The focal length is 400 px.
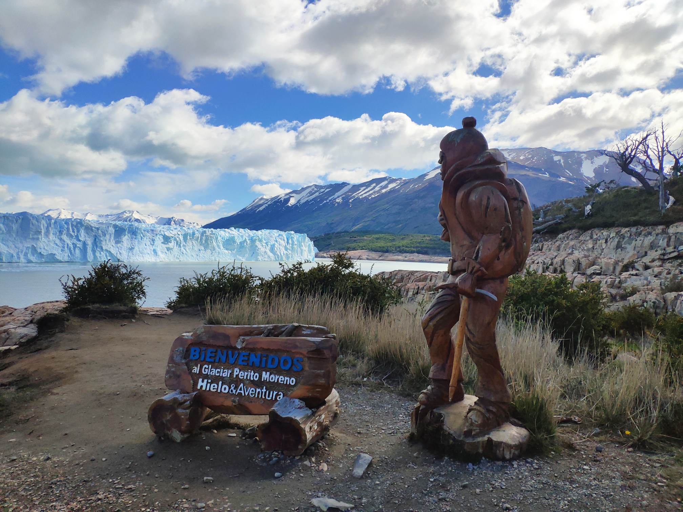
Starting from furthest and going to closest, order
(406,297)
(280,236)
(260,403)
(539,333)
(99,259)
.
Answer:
(280,236) → (99,259) → (406,297) → (539,333) → (260,403)

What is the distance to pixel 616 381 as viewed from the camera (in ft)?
13.8

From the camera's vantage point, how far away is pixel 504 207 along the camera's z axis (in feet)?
10.3

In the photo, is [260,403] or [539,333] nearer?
[260,403]

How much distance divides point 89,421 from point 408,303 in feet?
24.1

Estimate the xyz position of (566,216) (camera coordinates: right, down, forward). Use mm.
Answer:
(16829, -2955, 29656)

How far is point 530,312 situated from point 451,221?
4682 mm

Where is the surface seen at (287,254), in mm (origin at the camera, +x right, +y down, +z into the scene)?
(-7049, -156, 52000)

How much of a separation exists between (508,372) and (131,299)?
386 inches

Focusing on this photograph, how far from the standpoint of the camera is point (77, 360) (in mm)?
6434

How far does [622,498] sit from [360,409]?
2607 mm

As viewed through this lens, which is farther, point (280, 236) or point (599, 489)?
point (280, 236)

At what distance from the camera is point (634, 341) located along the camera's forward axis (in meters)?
8.68

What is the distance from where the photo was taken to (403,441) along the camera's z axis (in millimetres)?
3596

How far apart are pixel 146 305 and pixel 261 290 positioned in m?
5.50

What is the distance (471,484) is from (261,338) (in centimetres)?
209

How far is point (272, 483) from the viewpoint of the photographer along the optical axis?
2.91 m

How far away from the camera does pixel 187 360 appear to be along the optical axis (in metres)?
3.90

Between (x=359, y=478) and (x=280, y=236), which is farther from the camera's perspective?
(x=280, y=236)

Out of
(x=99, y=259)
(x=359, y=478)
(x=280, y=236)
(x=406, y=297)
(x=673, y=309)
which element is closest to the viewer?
(x=359, y=478)

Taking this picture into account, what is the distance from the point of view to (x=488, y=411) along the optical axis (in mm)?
3180

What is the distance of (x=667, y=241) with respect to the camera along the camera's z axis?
772 inches

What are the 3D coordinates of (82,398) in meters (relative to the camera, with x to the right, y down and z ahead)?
(-3.17, 1.75, 4.85)
